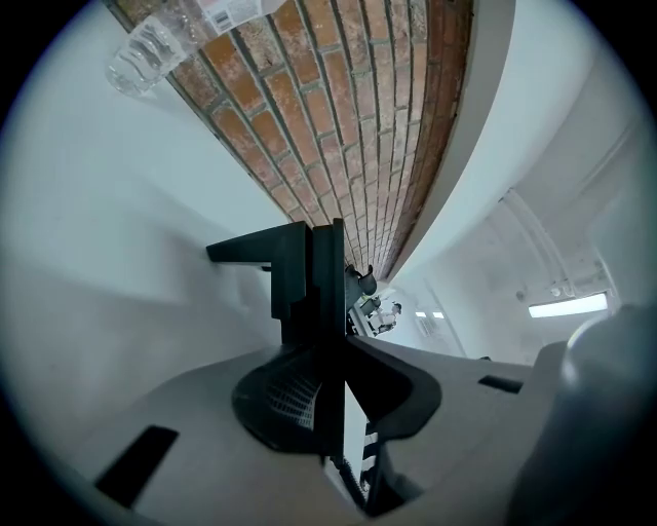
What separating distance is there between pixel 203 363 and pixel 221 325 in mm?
35

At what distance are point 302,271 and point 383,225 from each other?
89.8cm

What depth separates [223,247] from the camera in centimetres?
11.4

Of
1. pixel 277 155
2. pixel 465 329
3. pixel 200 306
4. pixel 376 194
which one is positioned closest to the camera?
pixel 200 306

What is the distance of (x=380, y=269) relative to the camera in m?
1.99

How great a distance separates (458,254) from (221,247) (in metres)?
3.56

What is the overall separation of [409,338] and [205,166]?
497.8 centimetres

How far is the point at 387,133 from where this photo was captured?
14.46 inches

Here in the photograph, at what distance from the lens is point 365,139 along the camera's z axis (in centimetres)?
36.9

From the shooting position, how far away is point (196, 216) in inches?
5.00

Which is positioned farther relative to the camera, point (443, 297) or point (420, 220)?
point (443, 297)

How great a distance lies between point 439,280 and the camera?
8.585 feet

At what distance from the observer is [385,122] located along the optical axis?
0.34 metres

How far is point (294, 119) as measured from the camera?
26.2 centimetres

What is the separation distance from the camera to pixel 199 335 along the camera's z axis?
84 millimetres

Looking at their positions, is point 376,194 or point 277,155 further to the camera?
point 376,194

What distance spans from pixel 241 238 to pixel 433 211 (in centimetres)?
94.4

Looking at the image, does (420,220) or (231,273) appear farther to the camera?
(420,220)

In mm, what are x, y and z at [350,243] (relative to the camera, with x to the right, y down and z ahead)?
(122, -110, 931)

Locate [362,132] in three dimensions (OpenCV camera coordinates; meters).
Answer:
(0.088, -0.353, 0.345)

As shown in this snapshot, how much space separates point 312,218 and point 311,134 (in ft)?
1.01

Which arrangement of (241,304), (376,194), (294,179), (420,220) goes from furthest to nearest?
(420,220) → (376,194) → (294,179) → (241,304)

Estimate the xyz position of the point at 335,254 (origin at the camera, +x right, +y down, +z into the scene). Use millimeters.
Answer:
(3, -5, 104)
